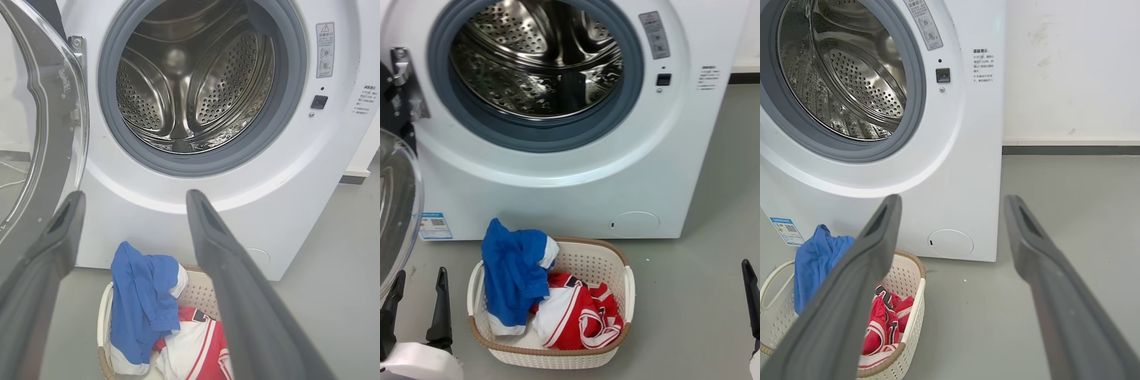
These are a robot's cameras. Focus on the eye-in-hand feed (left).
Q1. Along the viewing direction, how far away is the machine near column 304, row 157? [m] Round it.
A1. 0.53 m

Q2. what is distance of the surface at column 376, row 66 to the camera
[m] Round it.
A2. 0.44 m

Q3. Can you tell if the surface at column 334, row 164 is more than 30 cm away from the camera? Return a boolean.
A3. true

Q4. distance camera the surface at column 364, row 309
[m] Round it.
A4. 0.76 m

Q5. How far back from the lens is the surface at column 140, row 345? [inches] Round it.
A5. 18 in

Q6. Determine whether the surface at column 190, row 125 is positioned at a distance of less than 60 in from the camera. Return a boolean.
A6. true

